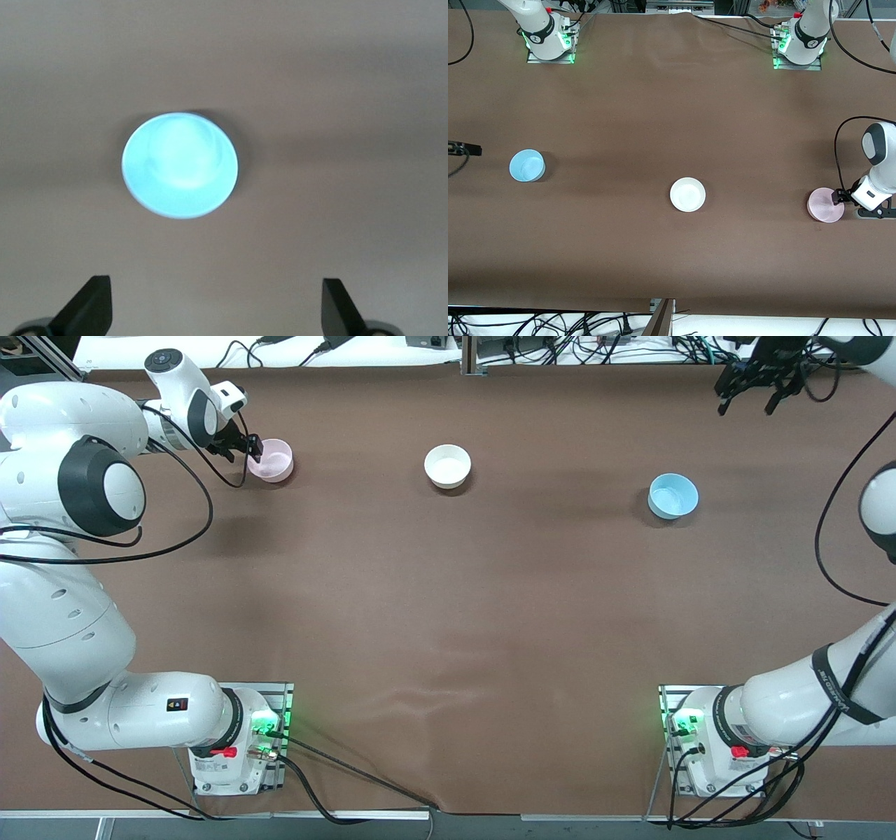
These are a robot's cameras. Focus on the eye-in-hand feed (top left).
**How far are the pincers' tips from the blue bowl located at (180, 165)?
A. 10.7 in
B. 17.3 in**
A.

